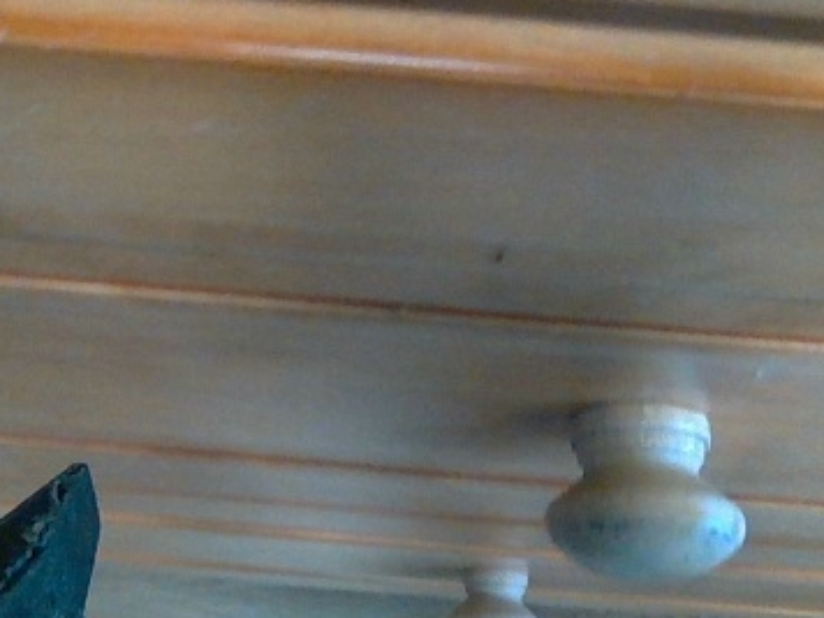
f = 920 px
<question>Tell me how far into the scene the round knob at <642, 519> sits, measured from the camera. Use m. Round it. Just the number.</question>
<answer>0.11</answer>
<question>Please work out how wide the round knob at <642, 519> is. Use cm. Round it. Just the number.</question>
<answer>2</answer>
